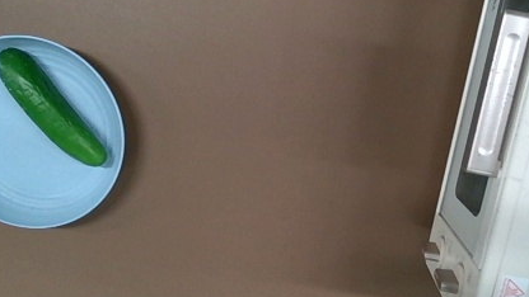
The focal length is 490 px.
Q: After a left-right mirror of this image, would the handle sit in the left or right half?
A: Left.
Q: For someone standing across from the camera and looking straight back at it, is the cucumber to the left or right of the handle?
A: Right.
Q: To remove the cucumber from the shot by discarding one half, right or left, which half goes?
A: Left.
